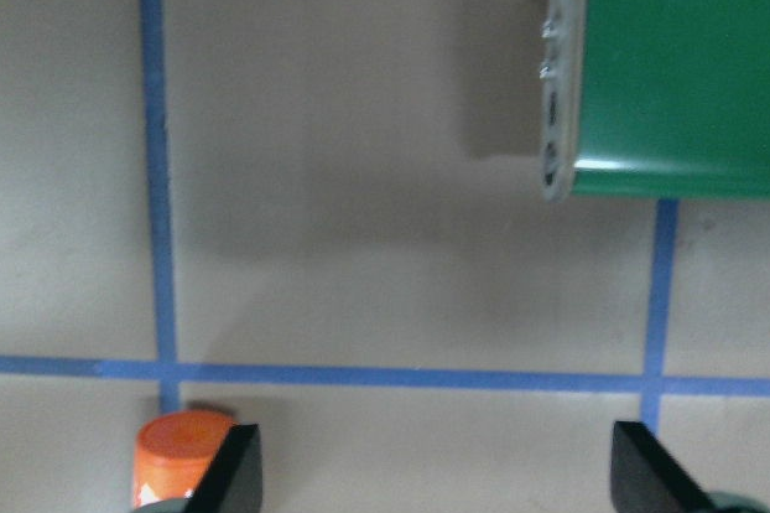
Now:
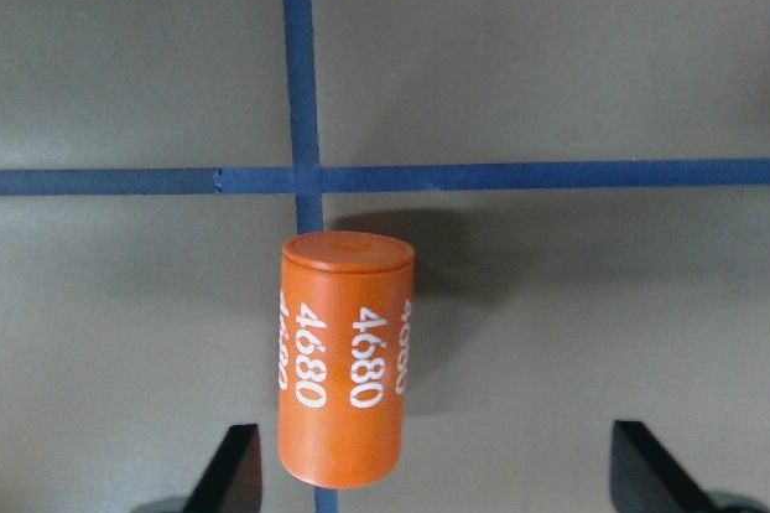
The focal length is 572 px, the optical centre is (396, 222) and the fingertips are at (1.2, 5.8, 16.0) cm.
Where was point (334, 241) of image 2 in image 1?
[181, 426]
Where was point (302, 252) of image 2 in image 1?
[150, 442]
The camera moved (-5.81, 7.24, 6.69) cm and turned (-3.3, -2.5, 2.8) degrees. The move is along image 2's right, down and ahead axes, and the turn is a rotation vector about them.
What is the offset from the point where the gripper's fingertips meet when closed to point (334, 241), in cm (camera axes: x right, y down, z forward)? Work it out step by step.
Same point in image 1: (181, 426)
Lens distortion: small
Without the rotation = (181, 426) rotated by (3.3, 2.5, -2.8) degrees = (222, 396)
Shift in y = 396 - 241 = 155 px
Pixels from centre = 396 - 222 = 174 px
Depth = (focal length * move down - pixels from centre * move ahead) / shift = (572 * 7.24 - 174 * 6.69) / 155 = (4141.28 - 1164.06) / 155 = 2977.22 / 155 = 19.2 cm
Right of the camera = (x - centre x) * depth / focal length = (334 - 396) * 19.2 / 572 = -2.1 cm
Down from the camera = (y - centre y) * depth / focal length = (241 - 222) * 19.2 / 572 = 0.6 cm
Offset = (right, down, depth) - fingertips = (-2.1, 0.6, 19.2) - (1.2, 5.8, 16.0) = (-3.3, -5.2, 3.2) cm
Between the fingers? no
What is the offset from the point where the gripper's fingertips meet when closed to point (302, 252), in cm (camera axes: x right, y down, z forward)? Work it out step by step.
Same point in image 1: (150, 442)
Lens distortion: small
Without the rotation = (150, 442) rotated by (3.3, 2.5, -2.8) degrees = (193, 412)
Shift in y = 412 - 252 = 160 px
Pixels from centre = 412 - 222 = 190 px
Depth = (focal length * move down - pixels from centre * move ahead) / shift = (572 * 7.24 - 190 * 6.69) / 160 = (4141.28 - 1271.1) / 160 = 2870.18 / 160 = 17.9 cm
Right of the camera = (x - centre x) * depth / focal length = (302 - 396) * 17.9 / 572 = -2.9 cm
Down from the camera = (y - centre y) * depth / focal length = (252 - 222) * 17.9 / 572 = 0.9 cm
Offset = (right, down, depth) - fingertips = (-2.9, 0.9, 17.9) - (1.2, 5.8, 16.0) = (-4.1, -4.9, 1.9) cm
Between the fingers? no
